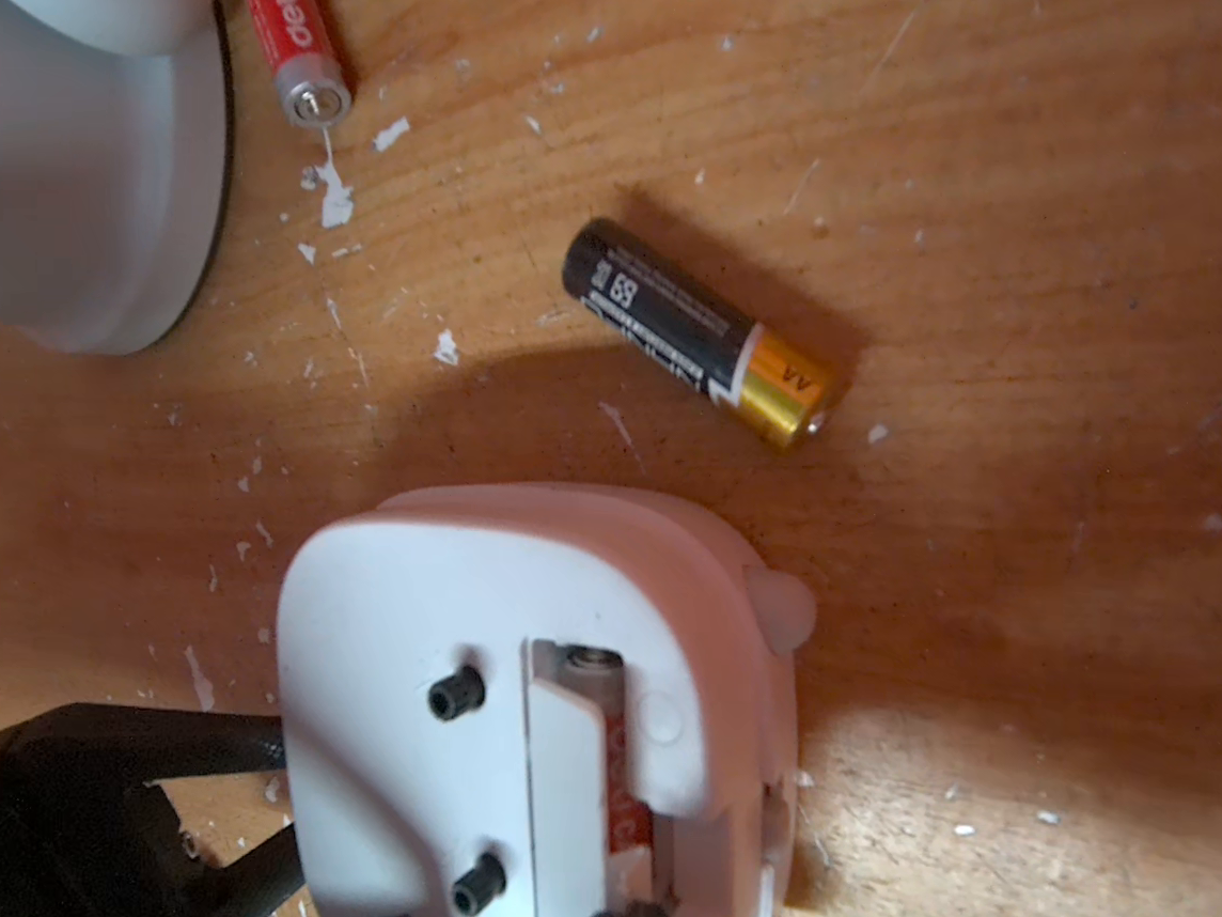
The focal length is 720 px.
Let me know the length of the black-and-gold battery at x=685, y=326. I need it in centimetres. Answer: about 4.9 cm
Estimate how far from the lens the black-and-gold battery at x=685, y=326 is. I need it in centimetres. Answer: about 11.2 cm
